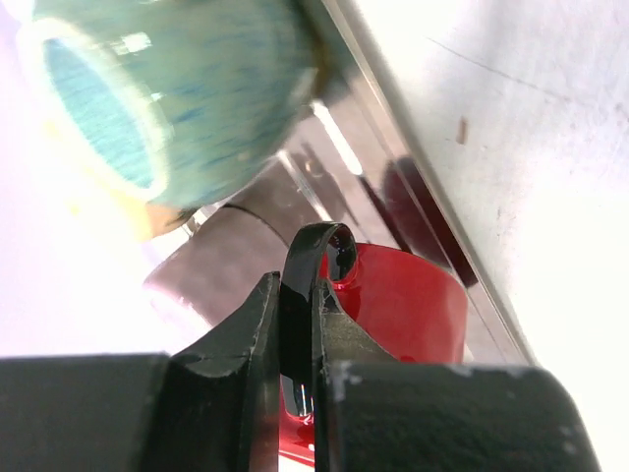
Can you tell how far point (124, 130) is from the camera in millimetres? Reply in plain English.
Roughly 143mm.
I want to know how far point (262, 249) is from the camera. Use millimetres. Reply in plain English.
About 282mm from the camera.
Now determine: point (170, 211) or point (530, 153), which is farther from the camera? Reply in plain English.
I'd go with point (170, 211).
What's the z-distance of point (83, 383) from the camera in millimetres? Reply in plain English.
33mm.
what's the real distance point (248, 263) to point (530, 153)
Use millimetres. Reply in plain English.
Looks like 185mm.
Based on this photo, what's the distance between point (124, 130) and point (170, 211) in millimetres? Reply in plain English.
Roughly 92mm.
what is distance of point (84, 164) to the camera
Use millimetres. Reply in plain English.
Close to 198mm.
